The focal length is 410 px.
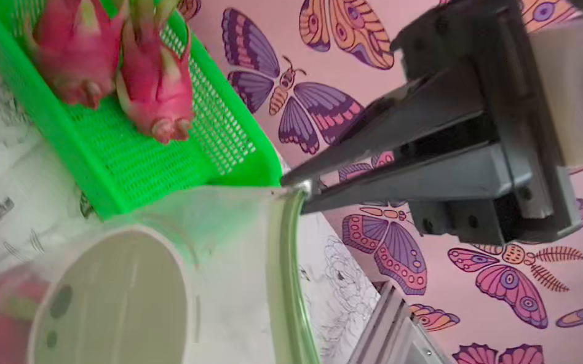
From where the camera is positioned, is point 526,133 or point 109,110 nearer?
point 526,133

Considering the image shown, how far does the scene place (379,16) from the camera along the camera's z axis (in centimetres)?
65.9

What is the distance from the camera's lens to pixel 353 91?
71.5 cm

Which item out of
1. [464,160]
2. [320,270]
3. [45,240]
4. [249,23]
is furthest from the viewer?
[249,23]

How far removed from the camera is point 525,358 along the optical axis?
748mm

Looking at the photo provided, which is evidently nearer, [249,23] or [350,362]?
[350,362]

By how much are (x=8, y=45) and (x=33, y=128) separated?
0.342 ft

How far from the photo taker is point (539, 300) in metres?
0.705

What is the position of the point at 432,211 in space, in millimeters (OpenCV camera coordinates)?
(69, 15, 224)

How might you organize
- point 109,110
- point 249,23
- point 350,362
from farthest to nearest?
point 249,23
point 350,362
point 109,110

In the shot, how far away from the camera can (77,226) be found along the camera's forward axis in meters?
0.431

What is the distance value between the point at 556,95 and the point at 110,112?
0.501 meters

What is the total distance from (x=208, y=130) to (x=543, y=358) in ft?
2.108

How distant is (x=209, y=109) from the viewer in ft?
1.947

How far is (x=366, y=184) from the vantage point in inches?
6.97

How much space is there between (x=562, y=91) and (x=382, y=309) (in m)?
0.634

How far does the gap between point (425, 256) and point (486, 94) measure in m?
0.621

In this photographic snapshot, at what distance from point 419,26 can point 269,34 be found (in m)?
0.574

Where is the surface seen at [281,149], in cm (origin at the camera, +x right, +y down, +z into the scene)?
(-2.6, -5.8, 81.2)

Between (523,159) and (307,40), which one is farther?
(307,40)

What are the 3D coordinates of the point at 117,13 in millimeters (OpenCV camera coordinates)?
(-212, -190, 483)

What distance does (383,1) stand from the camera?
2.136 ft

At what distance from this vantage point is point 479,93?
17.8 centimetres
